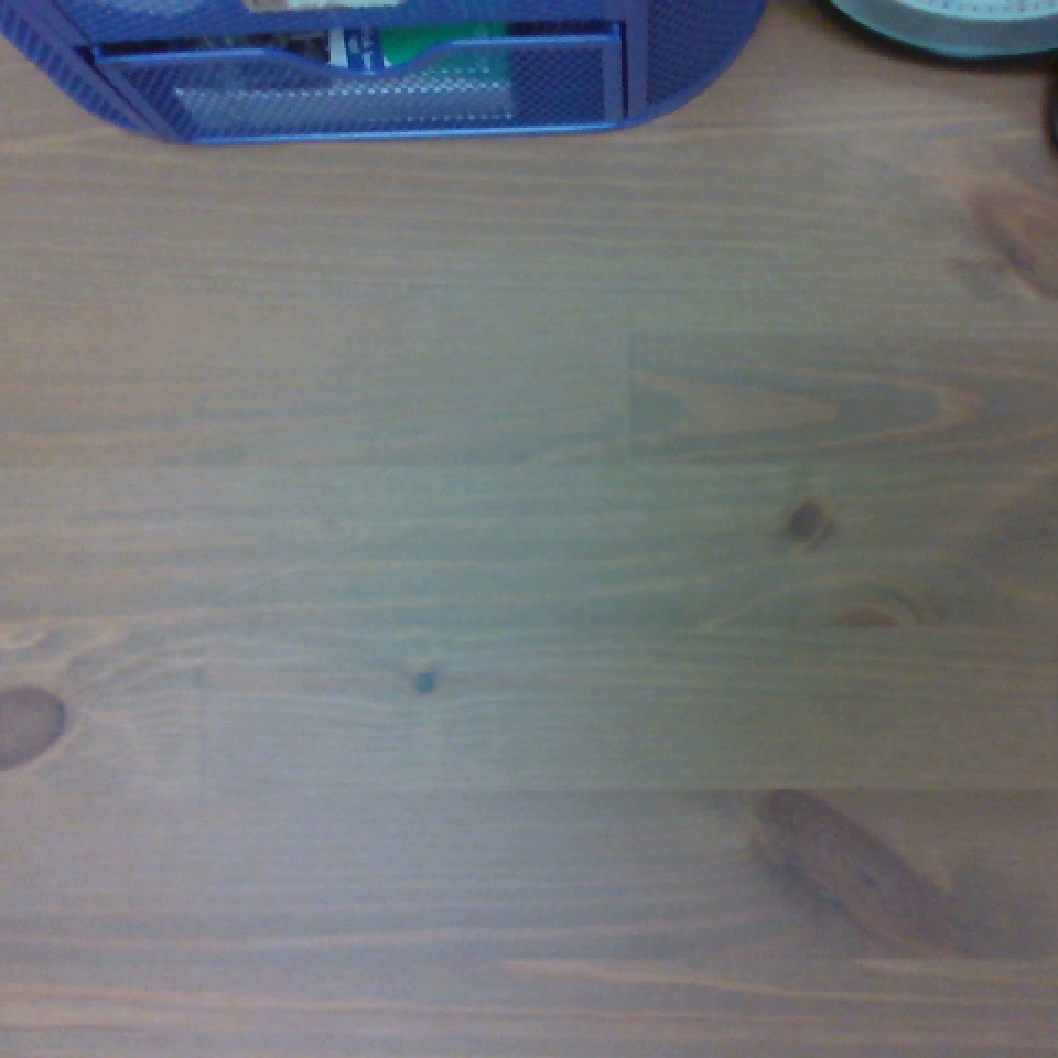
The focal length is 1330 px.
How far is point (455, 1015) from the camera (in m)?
0.367
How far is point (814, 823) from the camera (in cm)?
37.3
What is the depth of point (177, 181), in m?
0.398
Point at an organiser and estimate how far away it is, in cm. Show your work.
Pixel: (190, 71)
Opposite edges: (47, 71), (721, 71)
Apparent size = 721 - 47 = 674 px
Physical size ≈ 18.8 cm
Distance from the camera = focal length · physical size / apparent size = 1330 · 18.8 / 674 = 37.1 cm
